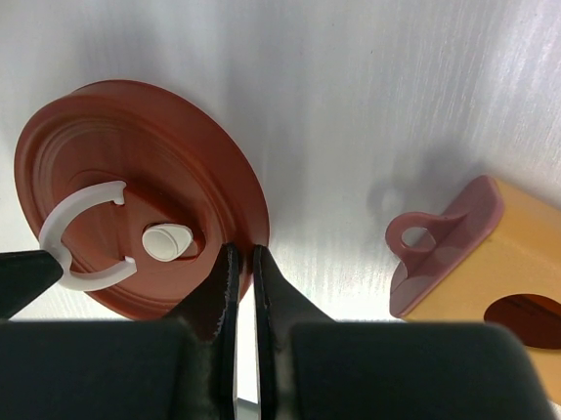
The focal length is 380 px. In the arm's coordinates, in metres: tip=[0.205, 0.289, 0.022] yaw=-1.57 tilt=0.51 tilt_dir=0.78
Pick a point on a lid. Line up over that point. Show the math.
Lid: pixel (455, 232)
Where the gripper would land: (259, 236)
Gap right in the picture ≈ 0.067 m
Gap up in the picture ≈ 0.028 m
Picture right, in the arm's axes = (cos(yaw), sin(yaw)) = (cos(-1.57), sin(-1.57)) = (0.001, -1.000)
Picture up, in the arm's axes = (-sin(yaw), cos(yaw)) = (1.000, 0.001)
Move = gap right × picture right + gap up × picture up = 0.067 × (0.001, -1.000) + 0.028 × (1.000, 0.001) = (0.028, -0.067) m
New position = tip + move = (0.205, 0.289) + (0.028, -0.067) = (0.233, 0.222) m
Length of the move = √(0.028² + (-0.067)²) = 0.073 m
Lined up to begin with (within 0.02 m)? 0.073 ≥ 0.02, so no
